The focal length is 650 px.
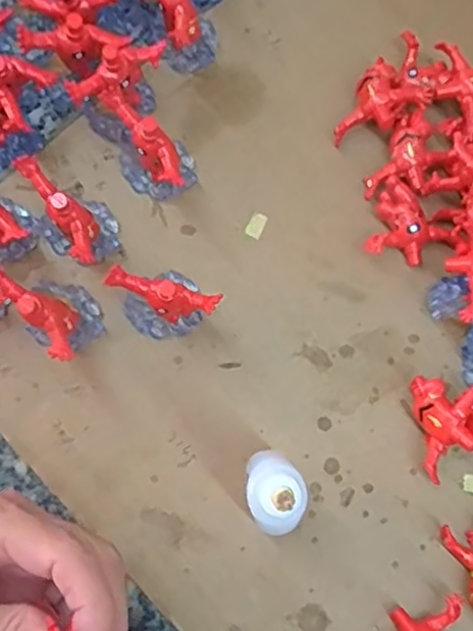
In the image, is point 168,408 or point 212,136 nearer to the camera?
point 168,408

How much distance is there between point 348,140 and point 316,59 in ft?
0.164

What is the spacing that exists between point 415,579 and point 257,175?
0.208m

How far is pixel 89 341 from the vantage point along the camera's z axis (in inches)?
12.23

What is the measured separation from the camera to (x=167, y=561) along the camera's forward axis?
0.945 feet

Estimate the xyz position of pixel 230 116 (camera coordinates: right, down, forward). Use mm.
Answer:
(-3, -101, 342)

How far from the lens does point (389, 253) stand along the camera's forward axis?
0.328 m

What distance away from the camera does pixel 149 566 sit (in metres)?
0.286

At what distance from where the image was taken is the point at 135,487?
0.967 feet

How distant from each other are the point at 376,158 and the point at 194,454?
0.175 meters

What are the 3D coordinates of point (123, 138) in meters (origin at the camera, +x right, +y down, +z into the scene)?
(-0.056, -0.088, 0.332)

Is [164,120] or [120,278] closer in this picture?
[120,278]

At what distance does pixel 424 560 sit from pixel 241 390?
0.114 meters

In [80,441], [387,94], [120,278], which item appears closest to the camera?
[120,278]

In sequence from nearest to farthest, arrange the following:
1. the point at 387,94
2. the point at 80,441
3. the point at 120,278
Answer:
the point at 120,278
the point at 80,441
the point at 387,94

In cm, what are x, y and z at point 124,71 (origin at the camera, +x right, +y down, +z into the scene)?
(-5.1, -11.0, 30.2)

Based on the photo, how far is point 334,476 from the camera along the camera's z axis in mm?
301

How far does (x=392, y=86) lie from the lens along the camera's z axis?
1.089ft

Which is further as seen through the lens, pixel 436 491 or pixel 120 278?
pixel 436 491

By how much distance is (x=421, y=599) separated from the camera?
0.950ft

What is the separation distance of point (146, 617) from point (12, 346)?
5.51 inches

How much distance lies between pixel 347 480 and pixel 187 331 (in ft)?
0.338

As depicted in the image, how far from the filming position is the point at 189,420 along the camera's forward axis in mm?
305
